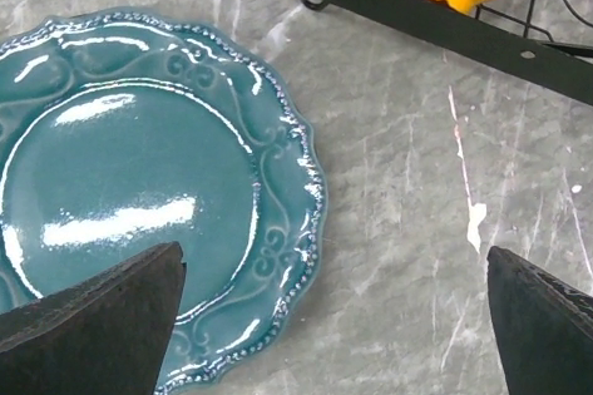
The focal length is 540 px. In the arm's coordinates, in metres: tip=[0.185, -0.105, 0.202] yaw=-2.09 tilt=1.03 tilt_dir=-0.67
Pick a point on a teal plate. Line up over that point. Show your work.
Teal plate: pixel (114, 138)
Spot straight below the gripper: (275, 260)
Error right in the picture: about -0.088 m
Error up in the picture: about 0.064 m
Picture right, in the arm's axes = (cos(yaw), sin(yaw)) = (cos(-2.09), sin(-2.09)) = (-0.496, -0.868)
Picture up, in the arm's axes = (-sin(yaw), cos(yaw)) = (0.868, -0.496)
Move = error right * picture right + error up * picture up = -0.088 * (-0.496, -0.868) + 0.064 * (0.868, -0.496) = (0.099, 0.045) m
New position = tip + move = (0.185, -0.105) + (0.099, 0.045) = (0.284, -0.060) m
Distance to move = sqrt(0.099^2 + 0.045^2) = 0.109 m
Lined up before the move (within 0.02 m)? 0.109 >= 0.02, so no
